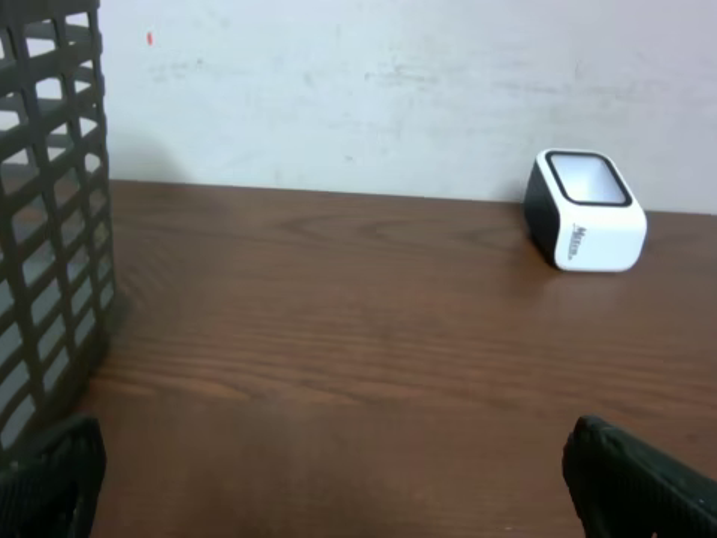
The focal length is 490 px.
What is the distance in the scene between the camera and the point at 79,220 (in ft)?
0.85

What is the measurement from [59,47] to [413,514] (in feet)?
0.96

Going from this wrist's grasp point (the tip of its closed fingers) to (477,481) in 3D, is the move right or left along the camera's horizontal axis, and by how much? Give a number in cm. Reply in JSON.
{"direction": "right", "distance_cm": 7.4}

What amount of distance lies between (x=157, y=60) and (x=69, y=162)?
34.2 centimetres

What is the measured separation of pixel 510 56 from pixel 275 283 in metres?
0.35

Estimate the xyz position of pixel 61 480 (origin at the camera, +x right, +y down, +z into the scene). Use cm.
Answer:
(-5.2, 3.7, 8.1)

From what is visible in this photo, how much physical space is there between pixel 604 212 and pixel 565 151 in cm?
9.1

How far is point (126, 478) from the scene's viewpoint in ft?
0.85

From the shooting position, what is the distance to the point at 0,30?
0.18m

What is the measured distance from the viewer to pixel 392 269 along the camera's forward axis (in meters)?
0.47

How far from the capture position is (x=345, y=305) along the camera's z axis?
1.357 feet

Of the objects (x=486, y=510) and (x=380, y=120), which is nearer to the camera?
(x=486, y=510)

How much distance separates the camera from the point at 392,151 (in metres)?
0.58

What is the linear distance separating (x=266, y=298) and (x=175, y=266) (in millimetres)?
99

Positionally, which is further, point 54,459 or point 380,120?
point 380,120

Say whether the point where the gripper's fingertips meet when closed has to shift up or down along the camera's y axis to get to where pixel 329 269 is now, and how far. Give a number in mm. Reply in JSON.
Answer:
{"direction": "up", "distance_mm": 33}

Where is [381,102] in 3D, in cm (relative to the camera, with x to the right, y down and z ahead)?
(2.5, -18.7, 54.8)

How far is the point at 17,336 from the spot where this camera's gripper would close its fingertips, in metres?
0.19

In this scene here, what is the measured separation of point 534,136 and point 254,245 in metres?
0.35

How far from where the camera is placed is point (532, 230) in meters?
0.54

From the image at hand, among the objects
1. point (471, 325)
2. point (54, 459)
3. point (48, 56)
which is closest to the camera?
point (54, 459)

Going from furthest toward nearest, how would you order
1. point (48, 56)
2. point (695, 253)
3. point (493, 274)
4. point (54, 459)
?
point (695, 253), point (493, 274), point (48, 56), point (54, 459)

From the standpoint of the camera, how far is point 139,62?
0.52 meters

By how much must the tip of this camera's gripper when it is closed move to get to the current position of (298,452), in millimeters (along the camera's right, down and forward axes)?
(-30, 75, 191)

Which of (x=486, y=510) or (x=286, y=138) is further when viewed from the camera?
(x=286, y=138)

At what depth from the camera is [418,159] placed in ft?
1.92

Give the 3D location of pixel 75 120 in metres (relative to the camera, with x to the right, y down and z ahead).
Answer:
(-0.144, -0.076, 0.237)
